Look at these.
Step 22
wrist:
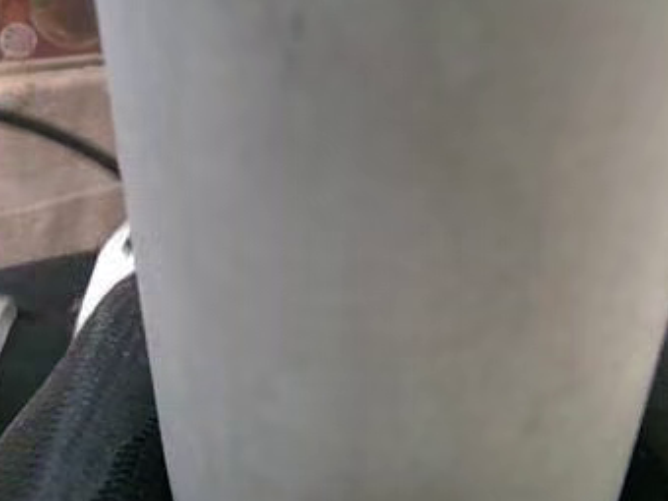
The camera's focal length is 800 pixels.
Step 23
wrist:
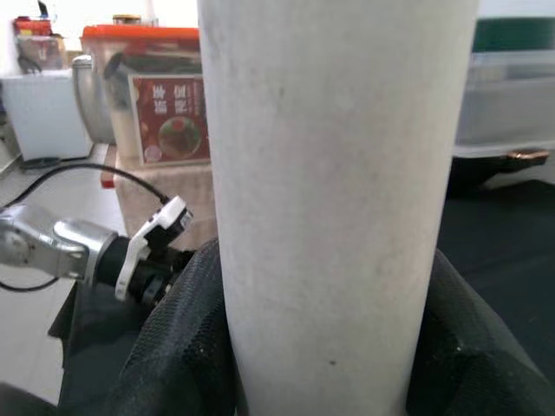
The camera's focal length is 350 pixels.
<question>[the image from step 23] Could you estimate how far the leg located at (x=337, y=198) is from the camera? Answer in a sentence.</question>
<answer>The leg located at (x=337, y=198) sits about 5.1 cm away.</answer>
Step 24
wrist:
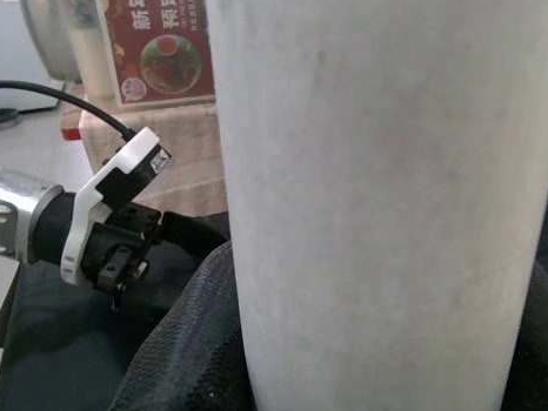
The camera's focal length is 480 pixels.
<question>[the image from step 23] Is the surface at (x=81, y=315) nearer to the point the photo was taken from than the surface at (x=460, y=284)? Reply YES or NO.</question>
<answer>NO</answer>
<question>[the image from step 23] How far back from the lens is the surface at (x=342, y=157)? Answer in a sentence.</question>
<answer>The depth is 5.0 cm.</answer>
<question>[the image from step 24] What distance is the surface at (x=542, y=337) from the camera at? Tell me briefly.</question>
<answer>Looks like 6.0 cm.</answer>
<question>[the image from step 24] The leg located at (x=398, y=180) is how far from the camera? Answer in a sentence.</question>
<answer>It's roughly 4.8 cm from the lens.</answer>
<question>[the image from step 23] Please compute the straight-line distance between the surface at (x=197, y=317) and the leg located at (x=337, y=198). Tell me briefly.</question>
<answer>~3.2 cm</answer>
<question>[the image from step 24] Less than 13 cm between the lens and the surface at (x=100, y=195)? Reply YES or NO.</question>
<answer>NO</answer>
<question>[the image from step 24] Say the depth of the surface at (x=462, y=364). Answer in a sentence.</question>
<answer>It's 5.4 cm away.</answer>
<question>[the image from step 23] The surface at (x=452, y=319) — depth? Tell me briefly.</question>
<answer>Close to 6.1 cm.</answer>
